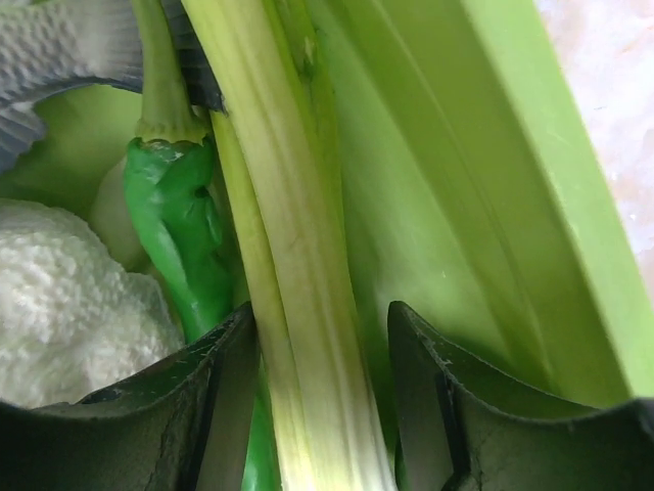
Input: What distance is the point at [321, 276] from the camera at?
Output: Approximately 11.4 cm.
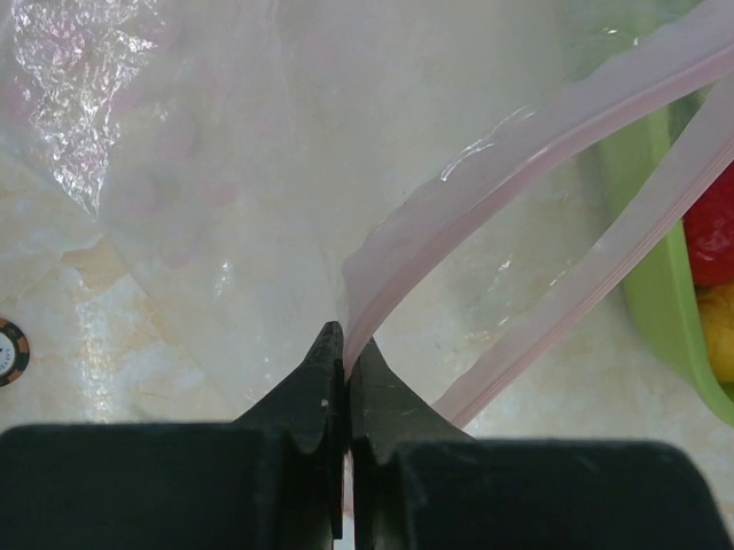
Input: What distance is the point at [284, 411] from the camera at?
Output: Approximately 8.4 cm.
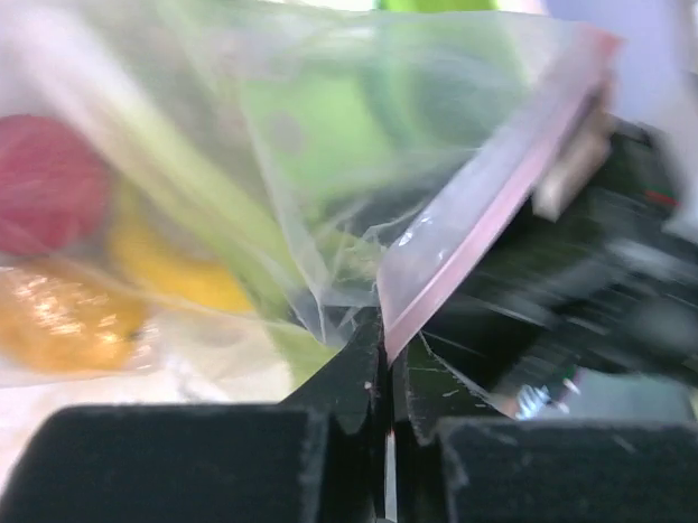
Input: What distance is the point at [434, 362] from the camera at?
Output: Approximately 10.2 cm.
